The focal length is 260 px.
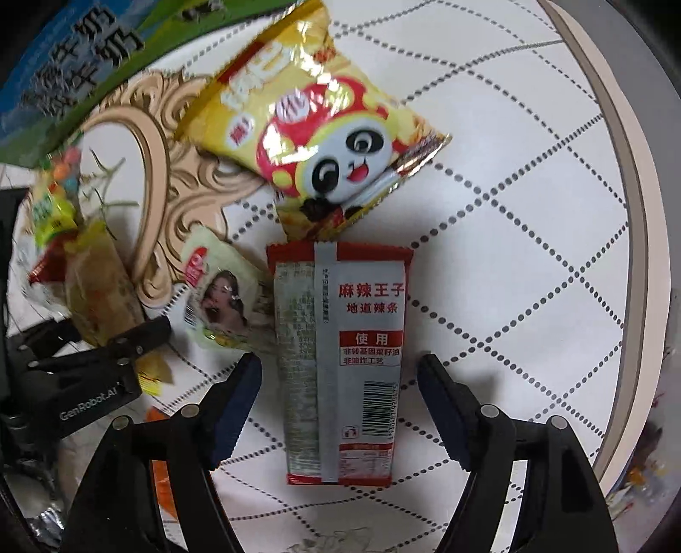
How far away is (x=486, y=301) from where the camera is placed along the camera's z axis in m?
0.089

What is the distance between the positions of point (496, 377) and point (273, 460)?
0.120 m

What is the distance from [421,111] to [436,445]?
142 mm

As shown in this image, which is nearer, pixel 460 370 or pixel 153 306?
pixel 460 370

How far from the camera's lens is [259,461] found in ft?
0.396

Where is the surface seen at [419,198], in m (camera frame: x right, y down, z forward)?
(0.030, -0.031, 0.088)

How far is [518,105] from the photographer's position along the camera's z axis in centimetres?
7.1

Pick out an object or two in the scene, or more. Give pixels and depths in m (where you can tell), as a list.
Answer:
- pale pack (221, 294)
- panda bag (315, 141)
- red pack (341, 362)
- table (532, 255): 0.083 m

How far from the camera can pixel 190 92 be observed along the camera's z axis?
0.099 meters

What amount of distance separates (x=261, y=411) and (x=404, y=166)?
0.126 metres

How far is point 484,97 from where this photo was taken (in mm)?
74

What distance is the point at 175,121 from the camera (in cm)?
10.3

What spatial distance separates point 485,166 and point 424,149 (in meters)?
0.024

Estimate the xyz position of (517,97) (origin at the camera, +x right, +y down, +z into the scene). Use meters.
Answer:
(0.077, -0.080, 0.070)

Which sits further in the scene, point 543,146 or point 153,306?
point 153,306

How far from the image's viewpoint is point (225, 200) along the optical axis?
109 millimetres

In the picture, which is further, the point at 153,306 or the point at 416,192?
the point at 153,306

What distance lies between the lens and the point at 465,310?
91 millimetres
